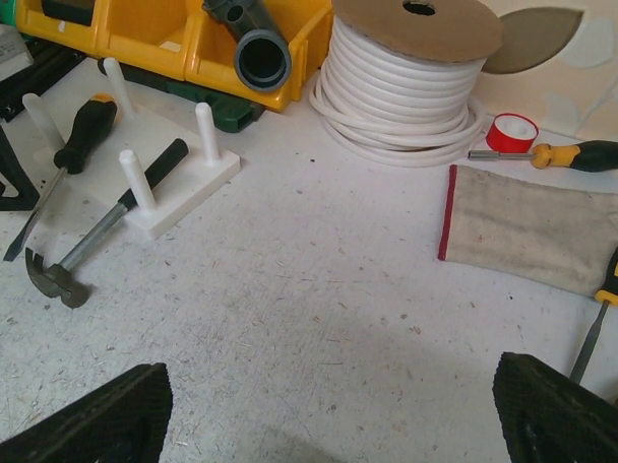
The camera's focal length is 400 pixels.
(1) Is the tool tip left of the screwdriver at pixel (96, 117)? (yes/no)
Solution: No.
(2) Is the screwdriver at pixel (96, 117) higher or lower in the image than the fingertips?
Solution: Higher.
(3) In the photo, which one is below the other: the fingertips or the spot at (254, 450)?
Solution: The spot at (254, 450).
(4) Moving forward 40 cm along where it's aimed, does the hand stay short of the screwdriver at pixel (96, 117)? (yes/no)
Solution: No.
